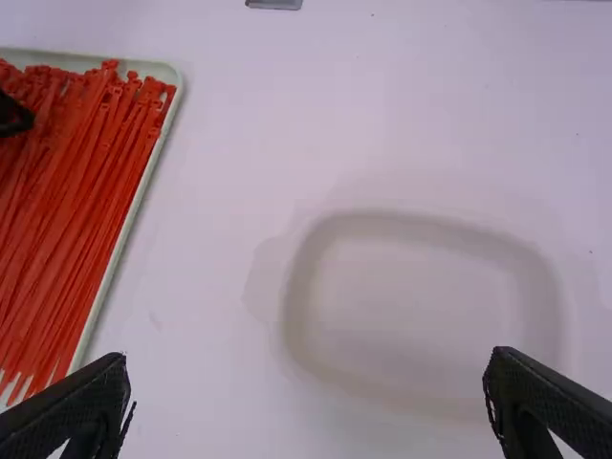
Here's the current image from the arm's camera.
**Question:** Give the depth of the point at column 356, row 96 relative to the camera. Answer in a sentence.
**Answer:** Along the camera's viewing axis, the point at column 356, row 96 is 14.1 inches out.

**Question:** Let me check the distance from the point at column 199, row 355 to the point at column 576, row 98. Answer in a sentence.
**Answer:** The 3D distance between the point at column 199, row 355 and the point at column 576, row 98 comes to 15.4 inches.

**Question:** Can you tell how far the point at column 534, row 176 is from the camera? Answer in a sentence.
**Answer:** The point at column 534, row 176 appears at a camera distance of 12.3 inches.

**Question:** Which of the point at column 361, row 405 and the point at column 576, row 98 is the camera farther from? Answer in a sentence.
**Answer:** Between the point at column 361, row 405 and the point at column 576, row 98, the more distant from the lens is the point at column 576, row 98.

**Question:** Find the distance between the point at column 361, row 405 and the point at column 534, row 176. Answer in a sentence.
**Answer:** Going straight from the point at column 361, row 405 to the point at column 534, row 176 covers 9.2 inches.

